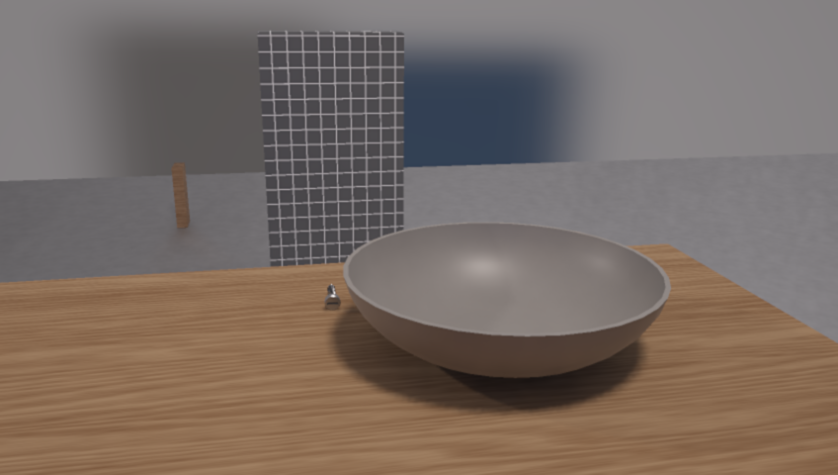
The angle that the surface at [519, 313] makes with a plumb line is 88 degrees.
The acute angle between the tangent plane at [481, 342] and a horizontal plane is 74 degrees.
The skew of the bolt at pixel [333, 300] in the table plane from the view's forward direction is 9 degrees.
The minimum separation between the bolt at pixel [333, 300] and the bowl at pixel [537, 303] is 3.5 centimetres.
